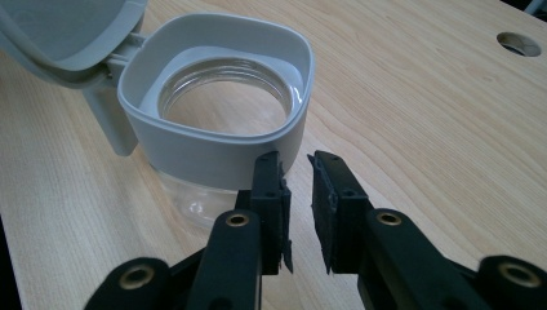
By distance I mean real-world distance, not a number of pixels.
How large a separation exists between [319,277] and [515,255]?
0.449ft

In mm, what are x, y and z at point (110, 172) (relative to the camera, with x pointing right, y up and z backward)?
(-117, -13, -202)

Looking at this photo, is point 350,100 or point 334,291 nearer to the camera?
point 334,291

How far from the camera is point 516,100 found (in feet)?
0.916

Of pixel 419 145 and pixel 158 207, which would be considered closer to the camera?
pixel 158 207

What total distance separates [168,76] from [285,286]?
0.449ft

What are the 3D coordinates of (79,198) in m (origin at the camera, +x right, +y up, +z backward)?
(-0.131, -0.030, -0.189)

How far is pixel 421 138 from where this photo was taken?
0.241m

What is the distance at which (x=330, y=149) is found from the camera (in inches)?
8.97

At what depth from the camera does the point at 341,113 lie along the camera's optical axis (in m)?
0.252

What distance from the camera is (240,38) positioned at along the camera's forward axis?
149 mm

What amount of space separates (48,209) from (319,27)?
0.309 meters

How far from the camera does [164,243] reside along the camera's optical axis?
0.177m

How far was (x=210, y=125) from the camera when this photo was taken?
9.20 inches

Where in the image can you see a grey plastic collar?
[213, 146]

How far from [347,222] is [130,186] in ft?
0.558

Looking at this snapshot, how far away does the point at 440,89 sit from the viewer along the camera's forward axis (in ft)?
0.917
